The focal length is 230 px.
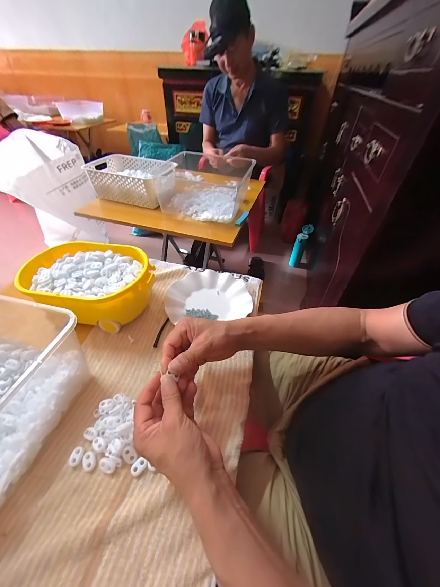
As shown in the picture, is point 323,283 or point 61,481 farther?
point 323,283

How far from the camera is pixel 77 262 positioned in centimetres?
46.3

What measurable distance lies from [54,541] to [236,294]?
1.447 feet

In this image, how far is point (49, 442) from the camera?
325 millimetres

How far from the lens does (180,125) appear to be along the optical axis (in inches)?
61.33

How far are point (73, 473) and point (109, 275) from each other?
0.311 metres

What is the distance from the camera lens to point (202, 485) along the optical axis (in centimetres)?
22.7

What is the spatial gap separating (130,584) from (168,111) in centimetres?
197.0

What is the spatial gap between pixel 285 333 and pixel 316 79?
1.802m

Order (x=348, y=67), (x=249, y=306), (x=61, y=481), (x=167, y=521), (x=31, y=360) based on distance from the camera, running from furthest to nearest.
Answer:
(x=348, y=67), (x=249, y=306), (x=31, y=360), (x=61, y=481), (x=167, y=521)

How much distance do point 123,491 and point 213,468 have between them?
0.467ft

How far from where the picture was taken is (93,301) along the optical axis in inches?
15.23

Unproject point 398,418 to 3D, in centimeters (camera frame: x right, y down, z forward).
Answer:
(19.6, 13.7, 25.2)

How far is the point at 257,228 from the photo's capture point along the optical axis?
152.7cm

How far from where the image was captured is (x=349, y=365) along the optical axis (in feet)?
1.497

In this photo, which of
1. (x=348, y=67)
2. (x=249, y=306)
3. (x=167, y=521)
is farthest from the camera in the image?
(x=348, y=67)

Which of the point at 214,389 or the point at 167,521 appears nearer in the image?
the point at 167,521

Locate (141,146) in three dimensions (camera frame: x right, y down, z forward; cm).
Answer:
(-49.0, -92.4, 143.8)

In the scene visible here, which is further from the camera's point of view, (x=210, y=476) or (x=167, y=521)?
(x=167, y=521)

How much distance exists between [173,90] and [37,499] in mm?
1850

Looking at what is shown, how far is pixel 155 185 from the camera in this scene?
31.39 inches

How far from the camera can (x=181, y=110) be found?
1.485m

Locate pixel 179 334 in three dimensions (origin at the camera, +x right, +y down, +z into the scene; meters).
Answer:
(-0.058, 0.059, 0.333)
